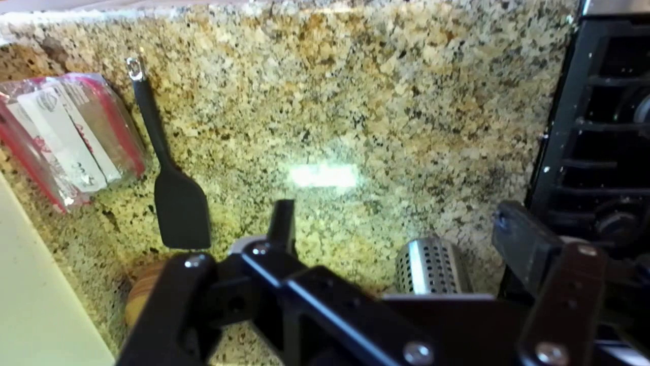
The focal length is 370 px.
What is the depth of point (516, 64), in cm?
47.8
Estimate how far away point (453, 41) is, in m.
0.471
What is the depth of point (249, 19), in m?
0.481
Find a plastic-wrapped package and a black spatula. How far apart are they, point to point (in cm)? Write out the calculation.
Plastic-wrapped package: at (68, 133), depth ≈ 51.6 cm
Black spatula: at (179, 196), depth ≈ 63.9 cm
Difference across the image ≈ 13.8 cm
Depth difference = 63.9 − 51.6 = 12.3 cm
Distance = √(difference across the image² + depth difference²) = √(13.8² + 12.3²) = 18.5 cm
